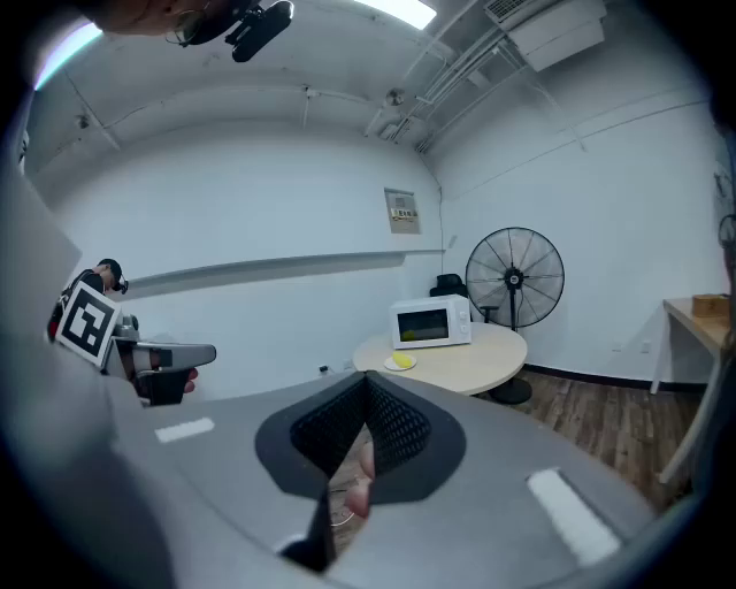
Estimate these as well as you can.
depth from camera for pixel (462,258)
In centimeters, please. Roughly 199.6 cm.
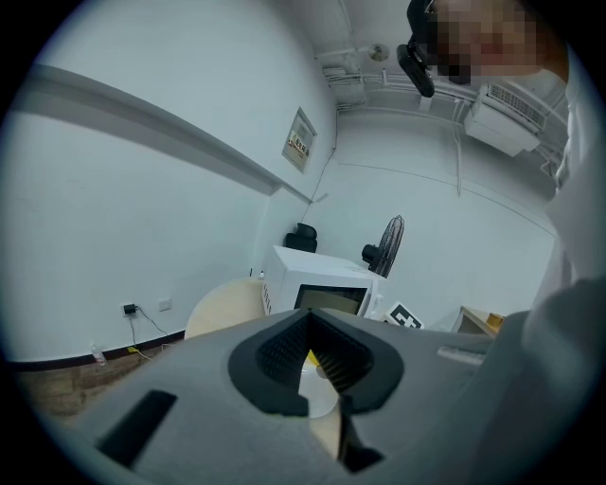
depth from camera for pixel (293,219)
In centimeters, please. Roughly 165.5 cm.
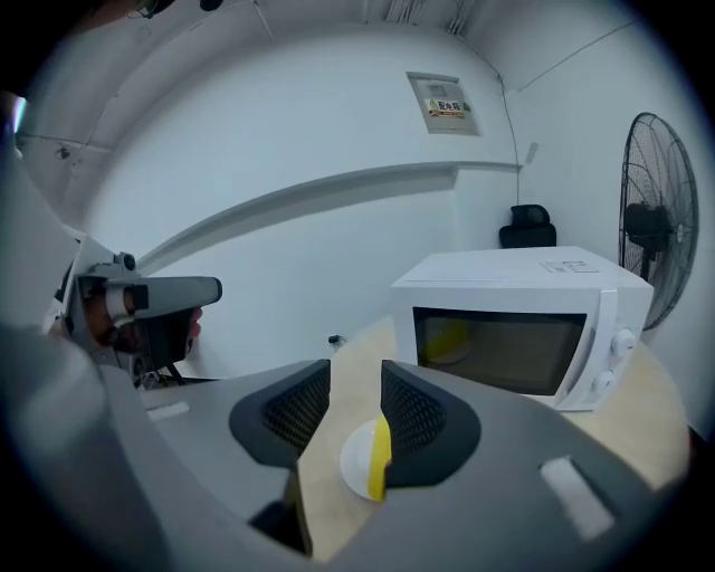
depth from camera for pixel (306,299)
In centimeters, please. Roughly 117.4 cm.
